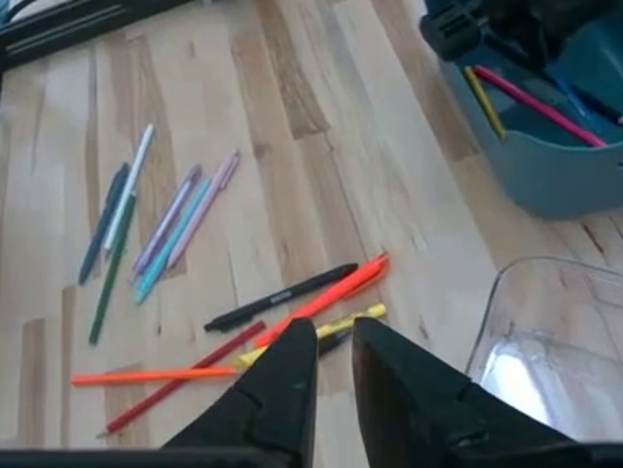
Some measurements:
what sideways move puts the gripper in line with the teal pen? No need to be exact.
left by 13 centimetres
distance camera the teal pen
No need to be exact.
51 centimetres
